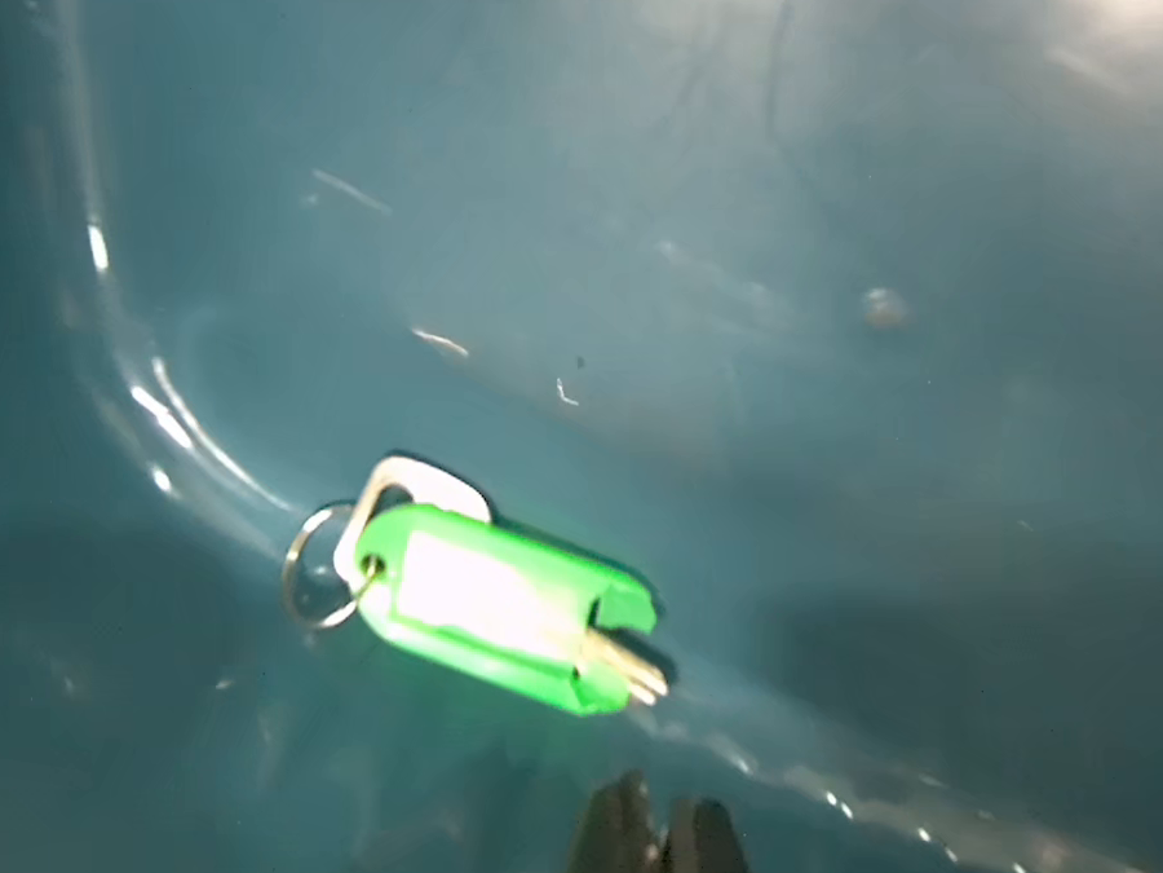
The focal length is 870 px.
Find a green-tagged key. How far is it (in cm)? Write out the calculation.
Position in the image: (485, 599)
Opposite edges: (356, 554), (643, 658)
Apparent size = √((643 - 356)² + (658 - 554)²) = 305 px
Physical size ≈ 4.3 cm
Depth = focal length · physical size / apparent size = 870 · 4.3 / 305 = 12.3 cm
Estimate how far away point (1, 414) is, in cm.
10.4
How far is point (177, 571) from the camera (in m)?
0.118
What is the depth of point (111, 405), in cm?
11.6
